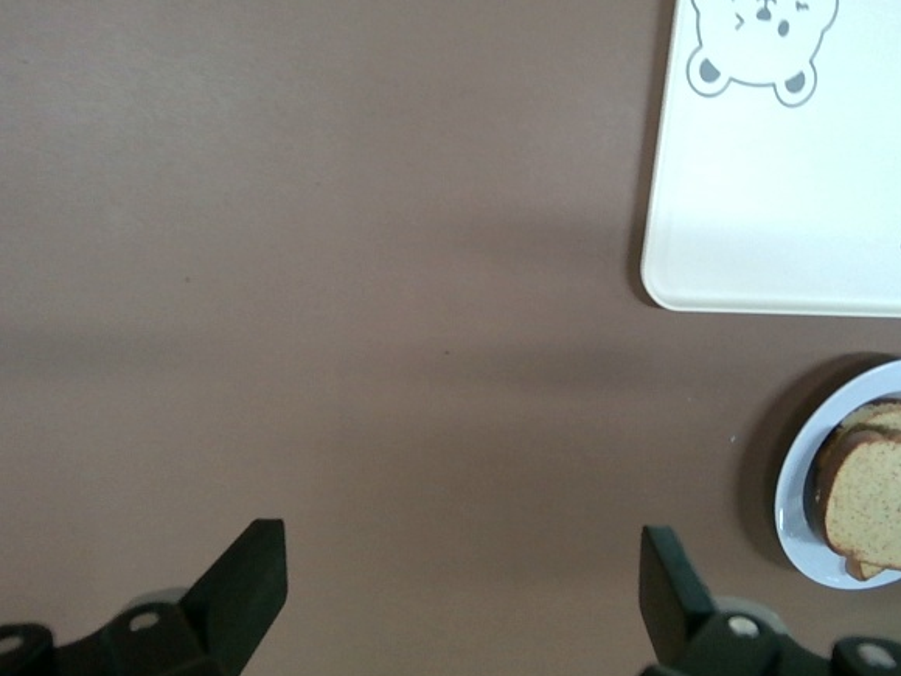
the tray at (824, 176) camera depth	18 inches
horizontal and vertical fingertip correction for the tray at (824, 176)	right by 10 inches and up by 6 inches
